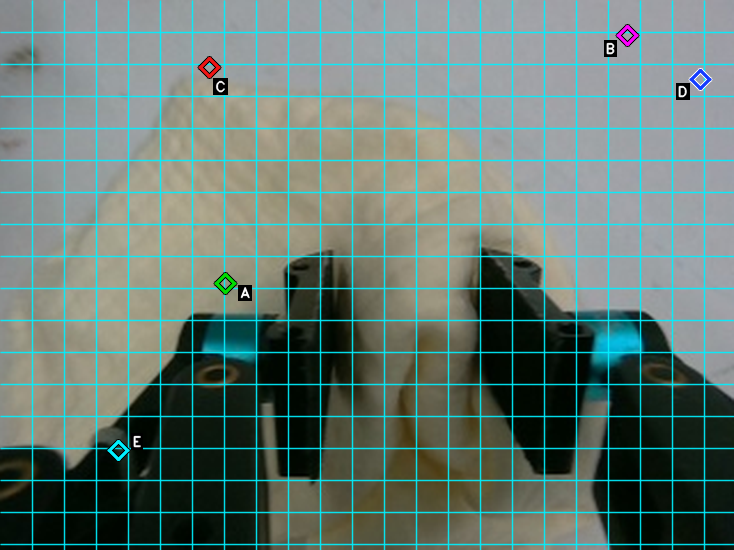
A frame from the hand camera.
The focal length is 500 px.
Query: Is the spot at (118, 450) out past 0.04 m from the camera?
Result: yes
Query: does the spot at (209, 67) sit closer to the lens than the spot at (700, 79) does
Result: no
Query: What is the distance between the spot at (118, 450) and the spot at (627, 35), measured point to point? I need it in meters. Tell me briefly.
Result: Close to 0.227 m.
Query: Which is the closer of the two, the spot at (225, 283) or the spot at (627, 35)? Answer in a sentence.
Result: That's the spot at (225, 283).
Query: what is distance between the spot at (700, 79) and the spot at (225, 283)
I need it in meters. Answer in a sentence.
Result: It comes to 0.187 m.
